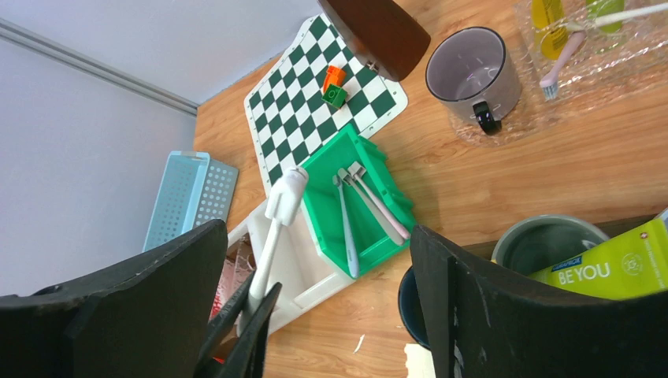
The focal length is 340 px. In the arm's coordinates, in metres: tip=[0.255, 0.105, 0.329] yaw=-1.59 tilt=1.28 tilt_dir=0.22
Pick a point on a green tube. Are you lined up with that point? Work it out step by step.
Green tube: pixel (617, 271)
Spot straight below the gripper: (504, 269)
Gap right in the image: about 0.099 m
Gap up in the image: about -0.014 m
Image right, in the arm's axes = (cos(yaw), sin(yaw)) = (cos(-1.59), sin(-1.59)) = (-0.019, -1.000)
Image up, in the arm's axes = (-sin(yaw), cos(yaw)) = (1.000, -0.019)
Move = gap right * image right + gap up * image up = 0.099 * (-0.019, -1.000) + (-0.014) * (1.000, -0.019) = (-0.016, -0.099) m
New position = tip + move = (0.255, 0.105) + (-0.016, -0.099) = (0.239, 0.006) m
Distance to move = sqrt((-0.016)^2 + (-0.099)^2) = 0.100 m
Lined up (within 0.02 m)? 0.100 >= 0.02, so no
